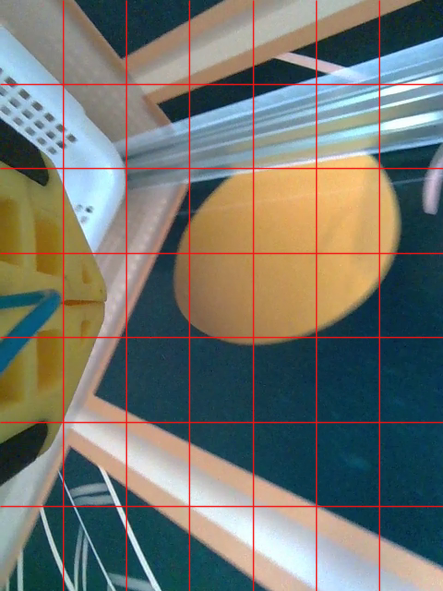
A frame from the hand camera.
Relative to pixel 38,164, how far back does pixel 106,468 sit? About 19.4cm.
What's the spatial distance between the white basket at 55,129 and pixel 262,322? About 22.1cm.
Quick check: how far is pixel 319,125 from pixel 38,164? About 24.5cm.
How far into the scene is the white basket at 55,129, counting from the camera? About 28.5cm.
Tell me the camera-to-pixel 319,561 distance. About 16.1cm.
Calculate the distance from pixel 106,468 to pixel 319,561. About 15.5cm.
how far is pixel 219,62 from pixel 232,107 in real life About 3.6cm.
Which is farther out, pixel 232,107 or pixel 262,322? Pixel 232,107.
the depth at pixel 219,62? About 26.9cm.
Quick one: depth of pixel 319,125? About 26.1cm.
